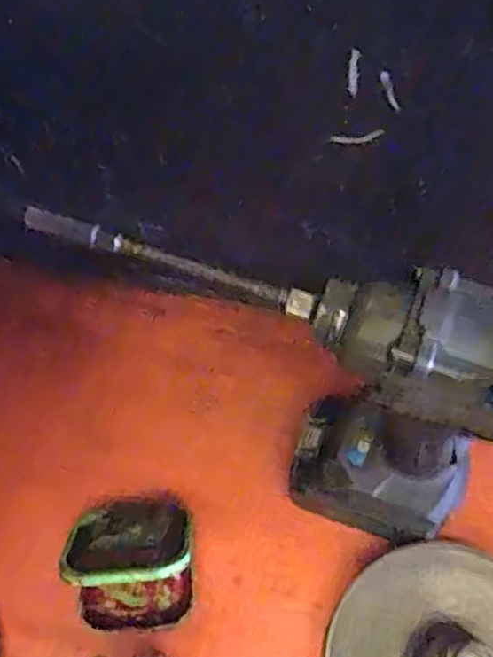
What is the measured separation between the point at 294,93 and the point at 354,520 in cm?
29.4

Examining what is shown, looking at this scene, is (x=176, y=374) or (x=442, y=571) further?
(x=176, y=374)

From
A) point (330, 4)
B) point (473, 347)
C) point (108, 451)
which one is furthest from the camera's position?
point (108, 451)

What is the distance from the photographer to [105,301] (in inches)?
22.05

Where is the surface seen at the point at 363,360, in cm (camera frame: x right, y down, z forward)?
(5.2, 1.5, 28.6)

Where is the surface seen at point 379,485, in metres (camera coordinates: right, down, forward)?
(0.084, 0.100, 0.397)

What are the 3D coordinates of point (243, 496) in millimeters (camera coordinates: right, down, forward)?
(-2, 130, 488)

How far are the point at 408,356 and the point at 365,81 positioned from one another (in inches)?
6.47

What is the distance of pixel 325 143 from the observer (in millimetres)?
401

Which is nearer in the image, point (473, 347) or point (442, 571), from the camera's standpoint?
point (473, 347)

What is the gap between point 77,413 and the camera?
0.532 meters

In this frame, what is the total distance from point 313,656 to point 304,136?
0.340 metres

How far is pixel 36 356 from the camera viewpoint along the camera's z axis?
54.5 cm

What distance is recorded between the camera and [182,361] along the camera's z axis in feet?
1.785

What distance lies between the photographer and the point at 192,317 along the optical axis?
556mm

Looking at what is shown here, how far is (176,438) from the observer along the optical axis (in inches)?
20.50

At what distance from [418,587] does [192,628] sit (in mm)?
157

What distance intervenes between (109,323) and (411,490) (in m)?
0.294

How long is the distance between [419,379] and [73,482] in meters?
0.334

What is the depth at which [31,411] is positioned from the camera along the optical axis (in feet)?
1.742

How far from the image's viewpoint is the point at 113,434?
0.526 metres

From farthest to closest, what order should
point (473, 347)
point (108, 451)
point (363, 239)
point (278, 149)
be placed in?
point (108, 451) > point (363, 239) > point (278, 149) > point (473, 347)

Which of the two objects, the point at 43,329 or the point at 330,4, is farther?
the point at 43,329
